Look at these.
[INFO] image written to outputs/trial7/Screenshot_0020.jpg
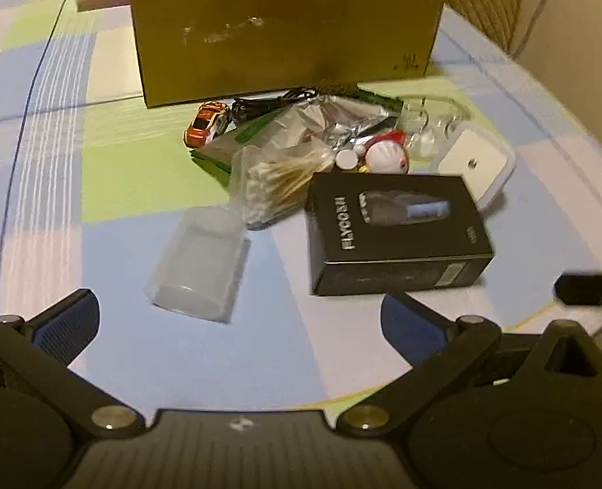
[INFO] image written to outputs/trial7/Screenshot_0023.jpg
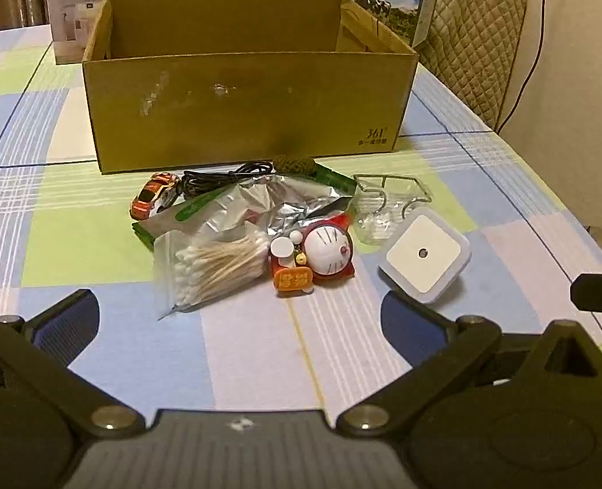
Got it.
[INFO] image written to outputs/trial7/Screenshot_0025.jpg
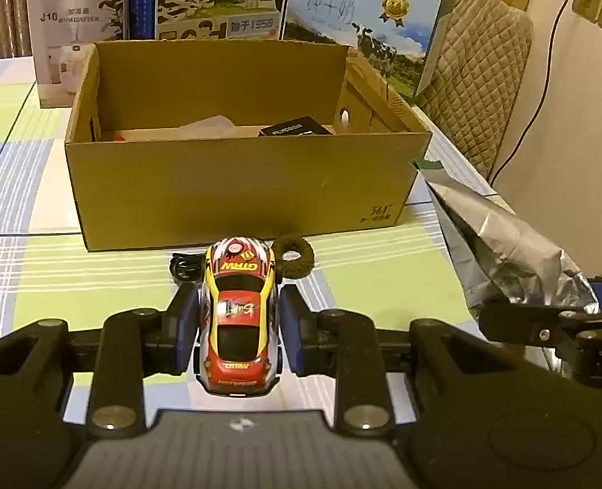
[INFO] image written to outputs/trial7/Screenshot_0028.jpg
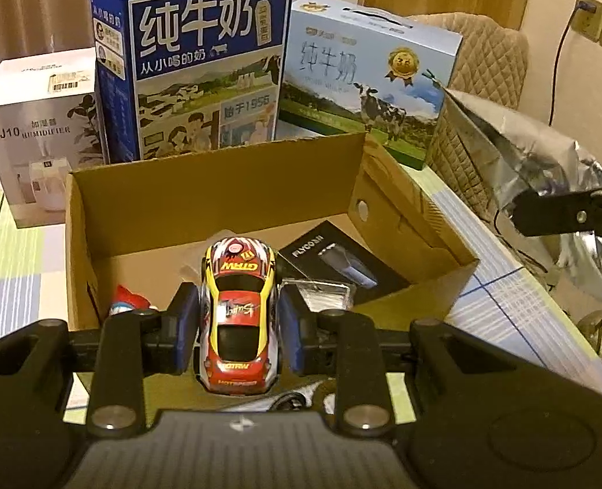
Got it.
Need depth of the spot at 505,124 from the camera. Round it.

About 18 centimetres

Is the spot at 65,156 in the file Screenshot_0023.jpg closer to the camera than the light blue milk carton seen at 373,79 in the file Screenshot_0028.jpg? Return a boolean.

True

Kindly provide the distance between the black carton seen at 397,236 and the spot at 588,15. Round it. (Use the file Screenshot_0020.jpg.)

About 97 centimetres

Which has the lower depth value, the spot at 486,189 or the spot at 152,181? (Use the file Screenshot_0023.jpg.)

The spot at 152,181

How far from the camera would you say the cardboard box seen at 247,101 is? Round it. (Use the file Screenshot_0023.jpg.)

About 39 centimetres

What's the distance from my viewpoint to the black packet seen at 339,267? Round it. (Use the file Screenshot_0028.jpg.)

About 45 centimetres

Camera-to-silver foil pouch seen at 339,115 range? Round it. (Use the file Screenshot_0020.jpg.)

About 38 centimetres

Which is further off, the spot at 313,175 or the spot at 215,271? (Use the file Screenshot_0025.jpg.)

The spot at 313,175

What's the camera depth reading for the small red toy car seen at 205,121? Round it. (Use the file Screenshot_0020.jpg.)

About 38 centimetres

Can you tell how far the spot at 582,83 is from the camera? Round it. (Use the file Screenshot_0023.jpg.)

About 83 centimetres

